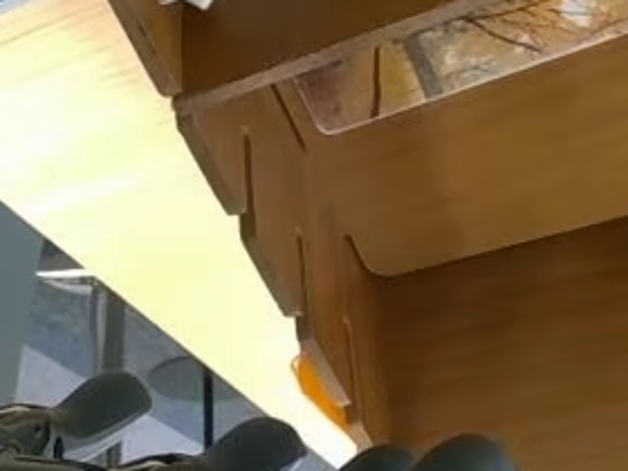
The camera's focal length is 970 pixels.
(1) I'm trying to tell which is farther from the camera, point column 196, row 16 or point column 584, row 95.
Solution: point column 584, row 95
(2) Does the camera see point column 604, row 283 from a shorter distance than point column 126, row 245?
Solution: yes
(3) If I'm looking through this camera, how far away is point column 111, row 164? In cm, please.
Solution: around 32.5 cm
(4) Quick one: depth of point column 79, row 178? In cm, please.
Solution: around 33.0 cm
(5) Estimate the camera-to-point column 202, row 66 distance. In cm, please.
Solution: around 16.2 cm
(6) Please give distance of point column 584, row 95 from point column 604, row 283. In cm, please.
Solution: around 4.3 cm
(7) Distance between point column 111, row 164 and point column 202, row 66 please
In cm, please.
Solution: around 17.2 cm
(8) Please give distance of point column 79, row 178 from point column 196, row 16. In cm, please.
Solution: around 17.5 cm
